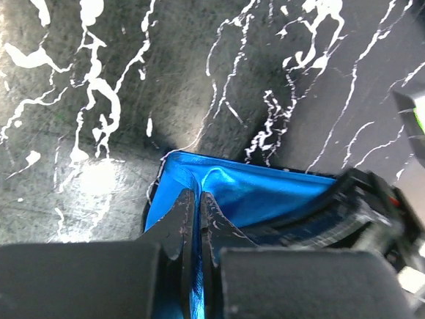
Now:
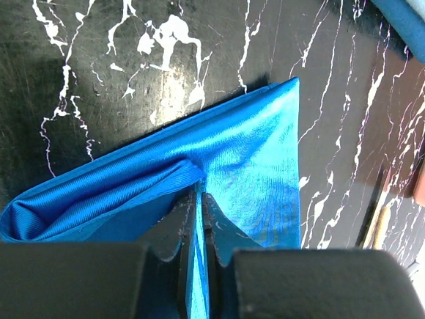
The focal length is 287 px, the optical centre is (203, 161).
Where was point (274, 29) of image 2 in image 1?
[396, 43]
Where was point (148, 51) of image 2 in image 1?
[308, 10]
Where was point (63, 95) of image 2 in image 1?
[245, 11]
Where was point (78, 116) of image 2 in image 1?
[244, 31]
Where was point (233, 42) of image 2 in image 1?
[363, 36]
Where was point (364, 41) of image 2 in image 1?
out of view
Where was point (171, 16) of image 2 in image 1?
out of view
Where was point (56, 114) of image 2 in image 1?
[234, 22]
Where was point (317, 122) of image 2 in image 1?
[391, 144]
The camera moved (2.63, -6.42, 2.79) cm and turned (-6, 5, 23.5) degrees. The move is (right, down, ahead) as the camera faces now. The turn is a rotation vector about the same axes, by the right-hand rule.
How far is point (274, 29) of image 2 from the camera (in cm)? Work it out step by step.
Match in image 1: (396, 43)
Lens distortion: small
Corrected for the turn = (396, 43) rotated by (6, -5, -23.5) degrees = (304, -52)
Parallax in y = -52 - 29 = -81 px
Pixels from centre = -52 - 161 = -213 px
Depth = (focal length * move down - pixels from centre * move ahead) / parallax = (287 * (-6.42) - (-213) * 2.79) / (-81) = (-1842.54 - (-594.27)) / (-81) = -1248.27 / (-81) = 15.4 cm
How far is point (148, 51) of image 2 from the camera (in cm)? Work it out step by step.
Match in image 1: (308, 10)
Lens distortion: small
Corrected for the turn = (308, 10) rotated by (6, -5, -23.5) degrees = (210, -53)
Parallax in y = -53 - 51 = -104 px
Pixels from centre = -53 - 161 = -214 px
Depth = (focal length * move down - pixels from centre * move ahead) / parallax = (287 * (-6.42) - (-214) * 2.79) / (-104) = (-1842.54 - (-597.06)) / (-104) = -1245.48 / (-104) = 12.0 cm
